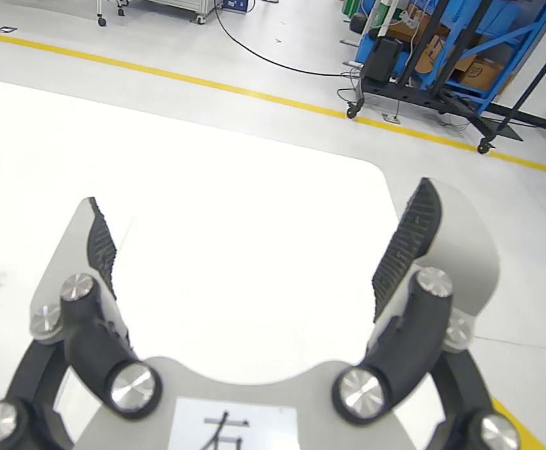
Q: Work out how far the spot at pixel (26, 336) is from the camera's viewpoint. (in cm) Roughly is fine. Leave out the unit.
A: 24
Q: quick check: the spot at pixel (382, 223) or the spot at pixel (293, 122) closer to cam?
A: spot at pixel (382, 223)
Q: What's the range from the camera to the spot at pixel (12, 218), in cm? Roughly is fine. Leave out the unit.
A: 30
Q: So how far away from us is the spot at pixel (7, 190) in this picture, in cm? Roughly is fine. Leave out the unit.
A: 31
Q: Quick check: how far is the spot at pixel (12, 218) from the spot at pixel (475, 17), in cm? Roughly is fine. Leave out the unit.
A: 276
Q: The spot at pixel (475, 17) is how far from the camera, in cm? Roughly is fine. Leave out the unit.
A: 200
